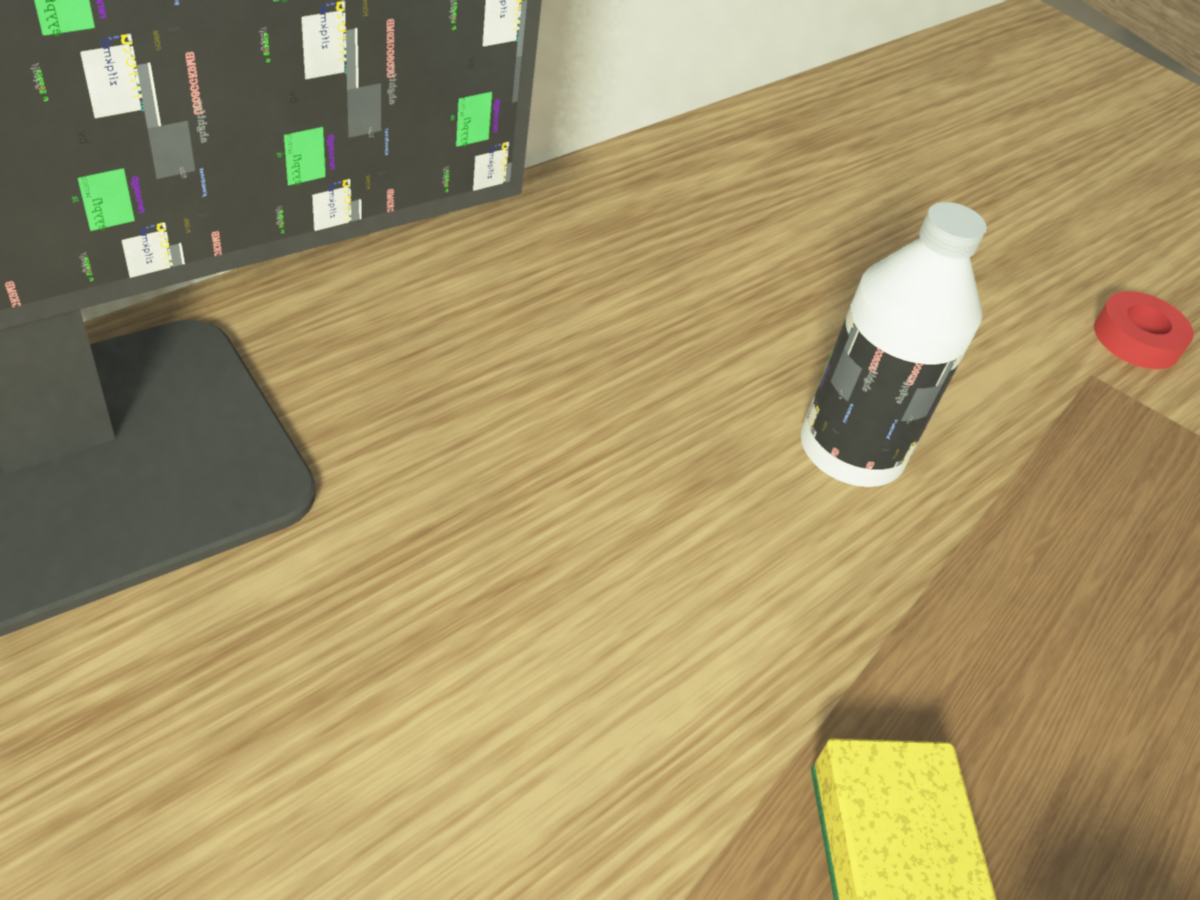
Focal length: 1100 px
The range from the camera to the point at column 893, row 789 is 0.491 m.
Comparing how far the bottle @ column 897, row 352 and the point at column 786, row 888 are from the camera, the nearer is the point at column 786, row 888.
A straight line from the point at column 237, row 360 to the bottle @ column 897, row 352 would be 0.374 m long.
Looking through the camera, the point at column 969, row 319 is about 0.577 m away.
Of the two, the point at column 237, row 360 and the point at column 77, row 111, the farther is the point at column 237, row 360.
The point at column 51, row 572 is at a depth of 0.529 m.
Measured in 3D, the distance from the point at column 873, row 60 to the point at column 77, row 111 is 0.784 m.
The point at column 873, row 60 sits 1.032 m from the camera.
